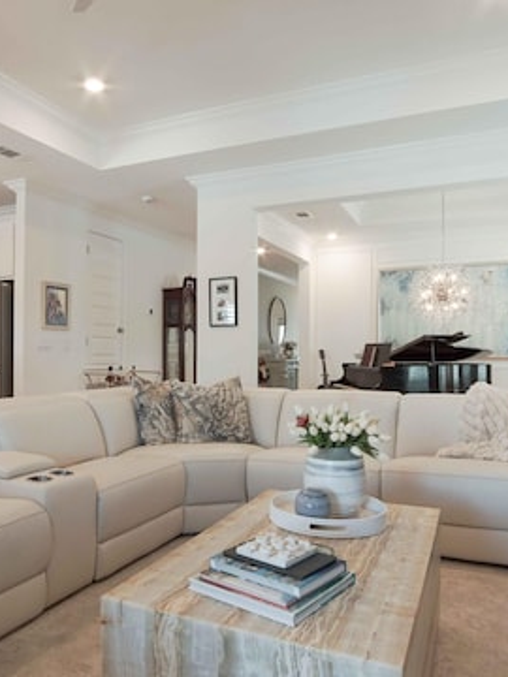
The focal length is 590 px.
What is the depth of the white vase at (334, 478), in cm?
215.0
